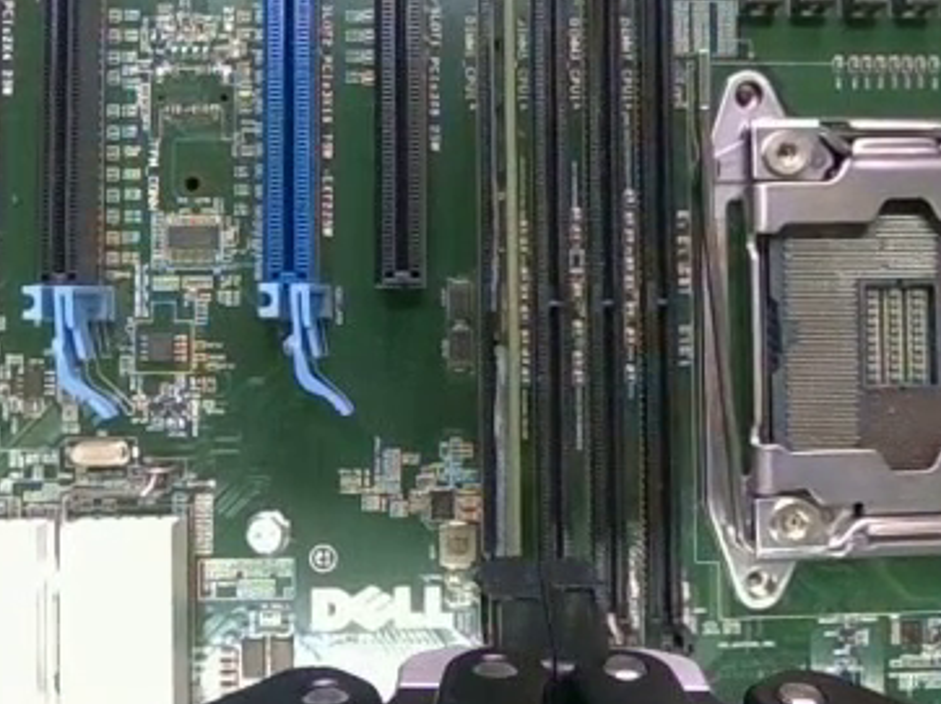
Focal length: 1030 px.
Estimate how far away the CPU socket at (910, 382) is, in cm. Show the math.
True size ~ 8.3 cm
Opposite edges: (903, 124), (915, 555)
Size in pixels = sqrt((915 - 903)**2 + (555 - 124)**2) = 431 px
Depth = focal length * true size / size in pixels = 1030 * 8.3 / 431 = 19.8 cm
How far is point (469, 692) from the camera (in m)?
0.103
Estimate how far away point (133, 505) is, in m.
0.191
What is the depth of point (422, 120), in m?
0.196
